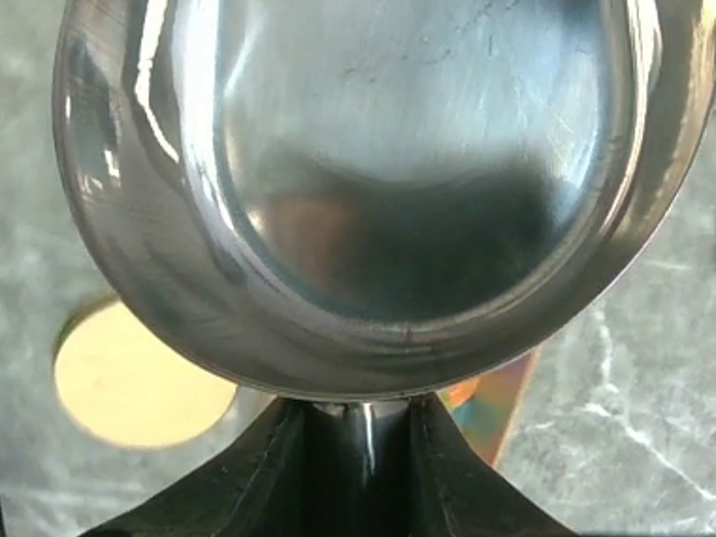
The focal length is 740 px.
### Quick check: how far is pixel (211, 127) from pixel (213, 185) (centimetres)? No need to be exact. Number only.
1

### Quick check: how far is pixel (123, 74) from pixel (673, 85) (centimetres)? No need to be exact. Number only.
9

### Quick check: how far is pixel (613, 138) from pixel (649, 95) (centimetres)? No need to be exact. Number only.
1

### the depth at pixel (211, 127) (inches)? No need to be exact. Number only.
5

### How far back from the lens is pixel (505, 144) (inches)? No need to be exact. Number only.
5

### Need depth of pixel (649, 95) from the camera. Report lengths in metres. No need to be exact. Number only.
0.13

